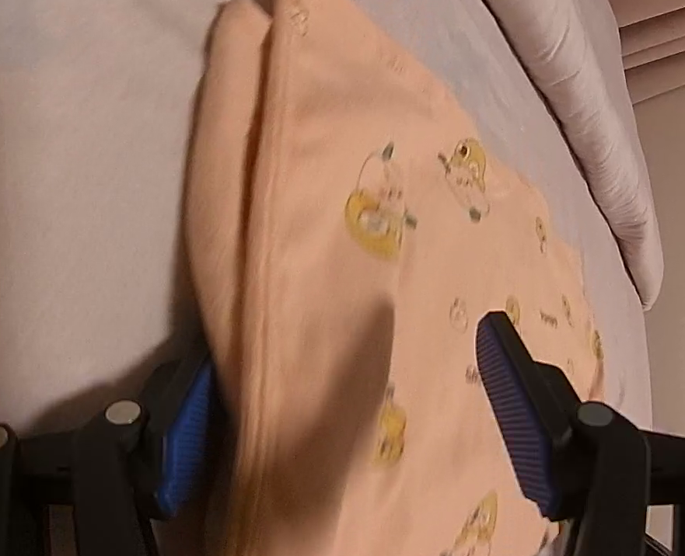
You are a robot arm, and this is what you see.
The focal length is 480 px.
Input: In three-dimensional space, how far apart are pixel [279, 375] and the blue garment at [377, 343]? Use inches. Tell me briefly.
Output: I don't see any blue garment in this image.
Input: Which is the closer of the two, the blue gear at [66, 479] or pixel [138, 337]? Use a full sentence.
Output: I'd need a view that shows the blue gear, and this one doesn't.
Input: Say the depth of the peach garment at [365, 158]. Use inches. Tell me briefly.
Output: I'd say 6.0 inches.
